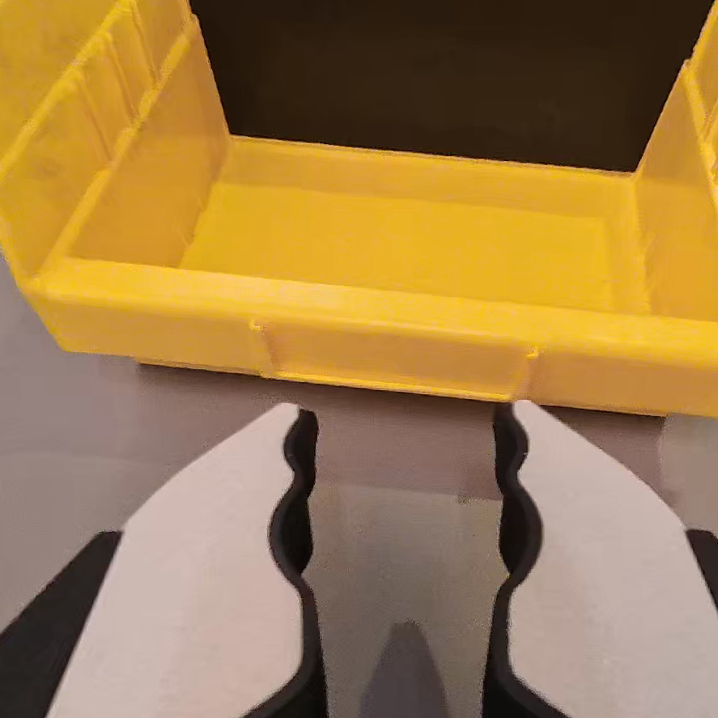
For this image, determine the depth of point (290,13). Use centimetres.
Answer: around 27.5 cm
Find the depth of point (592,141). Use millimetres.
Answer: around 290 mm
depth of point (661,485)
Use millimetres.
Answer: around 199 mm
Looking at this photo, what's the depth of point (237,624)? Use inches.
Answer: around 2.9 in
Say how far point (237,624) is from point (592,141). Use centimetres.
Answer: around 27.3 cm
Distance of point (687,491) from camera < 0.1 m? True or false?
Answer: false
